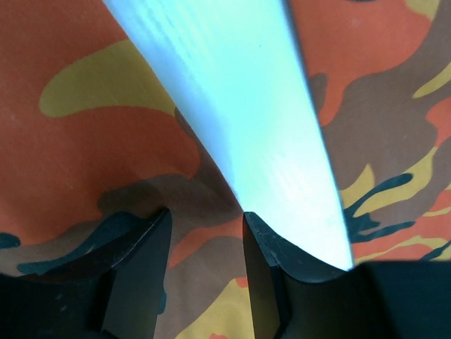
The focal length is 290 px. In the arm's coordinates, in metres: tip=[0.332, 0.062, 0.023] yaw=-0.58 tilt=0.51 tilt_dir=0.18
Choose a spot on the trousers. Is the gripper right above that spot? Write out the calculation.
Trousers: pixel (71, 149)
Going straight down, the gripper lands at: (201, 207)
Error right in the image ≈ -0.054 m
Error up in the image ≈ 0.042 m
Image right, in the arm's axes = (cos(yaw), sin(yaw)) = (cos(-0.58), sin(-0.58)) = (0.836, -0.548)
Image up, in the arm's axes = (-sin(yaw), cos(yaw)) = (0.548, 0.836)
Move = error right × image right + error up × image up = -0.054 × (0.836, -0.548) + 0.042 × (0.548, 0.836) = (-0.022, 0.065) m
Target = tip + move = (0.332, 0.062) + (-0.022, 0.065) = (0.310, 0.127) m
Length of the move = √((-0.022)² + 0.065²) = 0.069 m
Lined up (within 0.02 m)? 0.069 ≥ 0.02, so no
